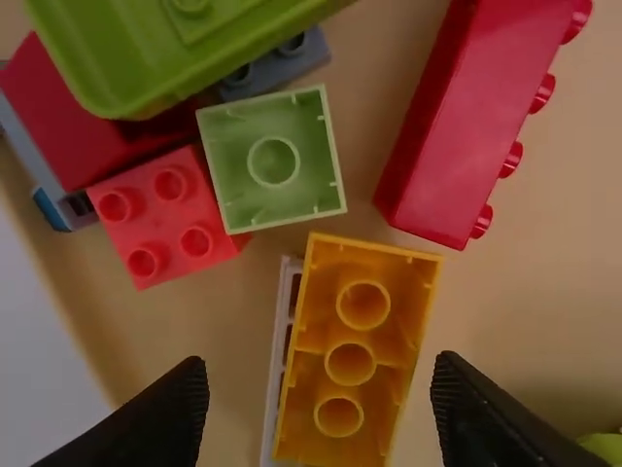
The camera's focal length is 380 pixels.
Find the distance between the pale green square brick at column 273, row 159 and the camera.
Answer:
Roughly 10.0 centimetres.
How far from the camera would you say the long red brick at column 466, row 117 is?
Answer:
Roughly 8.5 centimetres.
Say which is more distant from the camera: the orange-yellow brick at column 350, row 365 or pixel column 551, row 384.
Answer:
Pixel column 551, row 384.
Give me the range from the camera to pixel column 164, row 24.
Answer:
Roughly 9.4 centimetres.
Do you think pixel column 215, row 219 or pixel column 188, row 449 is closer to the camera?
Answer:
Pixel column 188, row 449.
